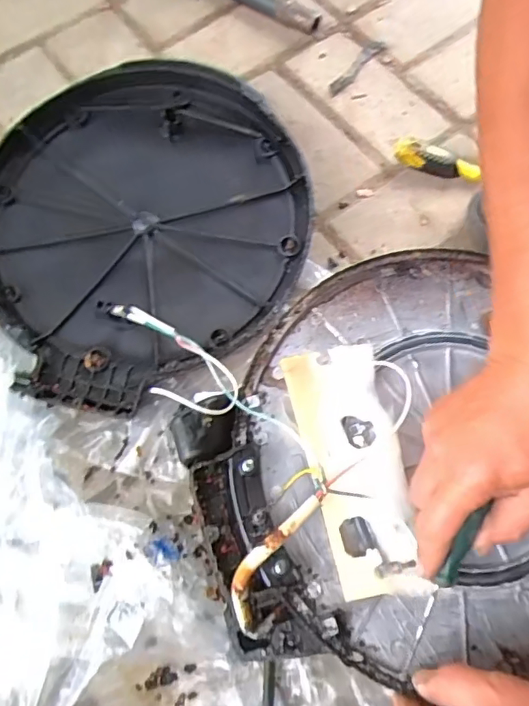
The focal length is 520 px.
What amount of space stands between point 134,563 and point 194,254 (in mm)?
273

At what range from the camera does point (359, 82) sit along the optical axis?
576 mm

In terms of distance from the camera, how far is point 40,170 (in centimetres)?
50.4

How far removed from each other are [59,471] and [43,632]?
0.12 meters

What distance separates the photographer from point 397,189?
0.53 metres

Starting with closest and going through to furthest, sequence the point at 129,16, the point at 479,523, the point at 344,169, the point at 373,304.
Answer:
the point at 479,523
the point at 373,304
the point at 344,169
the point at 129,16

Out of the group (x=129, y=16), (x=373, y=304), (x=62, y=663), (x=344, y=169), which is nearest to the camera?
(x=62, y=663)

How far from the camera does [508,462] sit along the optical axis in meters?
0.28

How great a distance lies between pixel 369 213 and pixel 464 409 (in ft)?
0.89

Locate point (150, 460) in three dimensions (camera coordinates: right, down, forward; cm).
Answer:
(-9.6, 9.0, 43.7)

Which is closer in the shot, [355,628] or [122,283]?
[355,628]

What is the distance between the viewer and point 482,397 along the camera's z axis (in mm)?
310

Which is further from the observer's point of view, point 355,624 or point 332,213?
point 332,213

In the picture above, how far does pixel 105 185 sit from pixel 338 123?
0.25 m

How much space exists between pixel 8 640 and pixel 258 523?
19.2cm

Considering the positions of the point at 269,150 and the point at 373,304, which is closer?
the point at 373,304

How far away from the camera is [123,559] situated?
14.84 inches

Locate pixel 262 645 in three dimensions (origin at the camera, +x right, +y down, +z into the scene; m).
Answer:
(-0.001, 0.196, 0.350)

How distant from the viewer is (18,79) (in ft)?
1.88

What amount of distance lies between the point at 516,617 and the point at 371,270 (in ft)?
0.88

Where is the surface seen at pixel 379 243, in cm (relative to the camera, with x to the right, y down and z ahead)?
(11.2, -10.7, 51.2)

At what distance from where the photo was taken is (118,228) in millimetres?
496

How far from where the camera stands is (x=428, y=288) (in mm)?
430
